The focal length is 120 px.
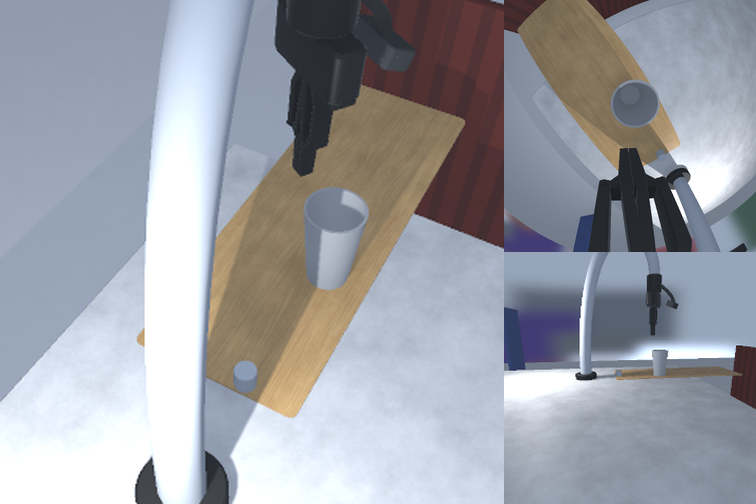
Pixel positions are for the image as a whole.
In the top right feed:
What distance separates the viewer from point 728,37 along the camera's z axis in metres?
0.23

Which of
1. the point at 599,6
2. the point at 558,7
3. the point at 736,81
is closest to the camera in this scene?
the point at 558,7

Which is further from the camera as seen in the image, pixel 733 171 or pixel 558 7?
pixel 733 171

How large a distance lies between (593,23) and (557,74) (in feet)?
0.49

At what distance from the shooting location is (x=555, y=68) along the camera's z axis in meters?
0.24

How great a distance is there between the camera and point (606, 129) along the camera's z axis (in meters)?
0.31

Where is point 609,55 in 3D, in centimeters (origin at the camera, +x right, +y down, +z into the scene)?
(-4.3, -15.6, 24.5)

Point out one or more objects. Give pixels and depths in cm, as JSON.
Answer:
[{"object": "cap", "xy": [661, 155], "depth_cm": 32.1}, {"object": "cup", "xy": [635, 103], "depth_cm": 28.4}]

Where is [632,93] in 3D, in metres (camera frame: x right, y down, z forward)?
(0.006, -0.074, 0.276)

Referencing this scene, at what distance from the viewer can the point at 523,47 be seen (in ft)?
2.12

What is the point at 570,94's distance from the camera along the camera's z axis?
26.8 cm

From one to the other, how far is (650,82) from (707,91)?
16.9 centimetres

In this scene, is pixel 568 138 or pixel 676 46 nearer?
pixel 676 46

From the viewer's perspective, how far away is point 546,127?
94.0 cm

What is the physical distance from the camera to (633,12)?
66.5cm

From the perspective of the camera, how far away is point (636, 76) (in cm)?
26.6

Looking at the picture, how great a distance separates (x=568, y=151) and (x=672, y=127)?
1.02 meters

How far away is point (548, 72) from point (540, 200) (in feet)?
6.79
